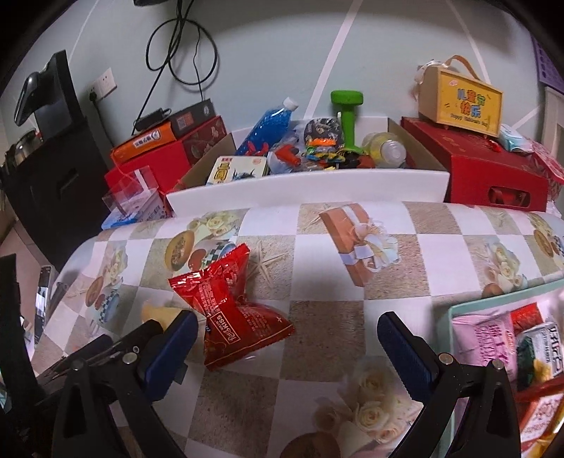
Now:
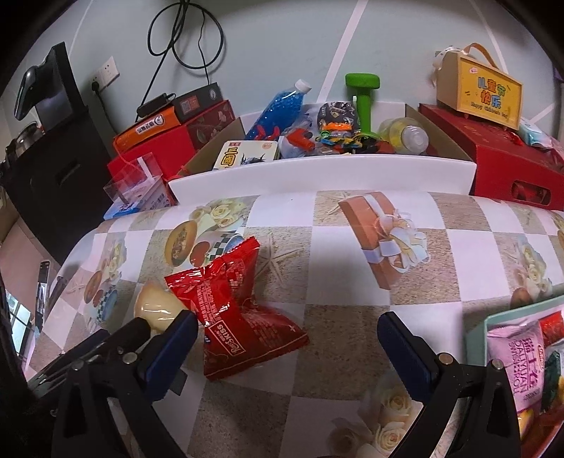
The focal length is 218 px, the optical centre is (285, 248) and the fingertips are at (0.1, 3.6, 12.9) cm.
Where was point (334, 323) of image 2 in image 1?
[315, 316]
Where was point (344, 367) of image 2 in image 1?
[325, 353]
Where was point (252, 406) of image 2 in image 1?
[246, 390]
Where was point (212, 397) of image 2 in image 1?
[210, 384]
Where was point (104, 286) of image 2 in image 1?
[105, 291]
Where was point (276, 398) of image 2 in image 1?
[266, 381]
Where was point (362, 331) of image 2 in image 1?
[339, 322]
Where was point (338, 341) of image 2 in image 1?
[319, 331]
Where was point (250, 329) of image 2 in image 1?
[244, 319]
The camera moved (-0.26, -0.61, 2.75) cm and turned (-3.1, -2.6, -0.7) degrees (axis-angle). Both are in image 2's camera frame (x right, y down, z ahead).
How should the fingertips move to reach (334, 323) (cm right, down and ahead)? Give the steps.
Same point in image 1: (315, 316)
Lens distortion: too large to triangulate
Estimated depth ≈ 13.8 cm
Right of the camera ≈ 3.3 cm
Down from the camera ≈ 5.1 cm
From the fingertips = (right, down, depth) − fingertips = (3.3, 5.1, 13.8) − (0.1, 3.6, 12.9) = (3.2, 1.5, 0.9) cm
Between the fingers? maybe
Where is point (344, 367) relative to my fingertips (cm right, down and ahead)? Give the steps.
Same point in image 1: (325, 353)
Lens distortion: too large to triangulate
Estimated depth ≈ 11.8 cm
Right of the camera ≈ 3.7 cm
Down from the camera ≈ 7.4 cm
From the fingertips = (right, down, depth) − fingertips = (3.7, 7.4, 11.8) − (0.1, 3.6, 12.9) = (3.6, 3.8, -1.1) cm
Between the fingers? no
